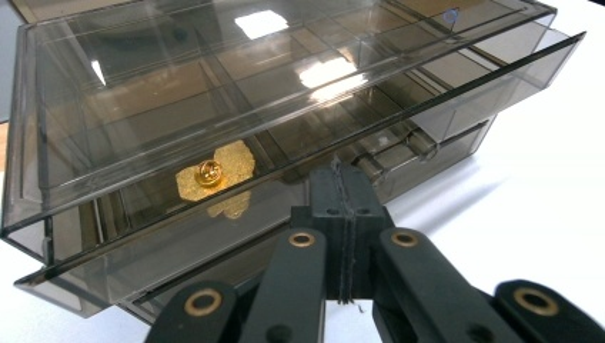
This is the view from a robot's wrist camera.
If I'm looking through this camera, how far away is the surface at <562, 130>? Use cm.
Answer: 24.5 centimetres
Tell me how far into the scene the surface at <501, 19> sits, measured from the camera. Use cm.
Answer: 14.6 centimetres
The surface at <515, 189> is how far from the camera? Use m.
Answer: 0.210 metres
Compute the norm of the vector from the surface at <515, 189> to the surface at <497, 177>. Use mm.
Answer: 13 millimetres
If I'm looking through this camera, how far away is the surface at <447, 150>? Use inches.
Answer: 7.8 inches
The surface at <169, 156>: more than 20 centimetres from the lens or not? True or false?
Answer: False
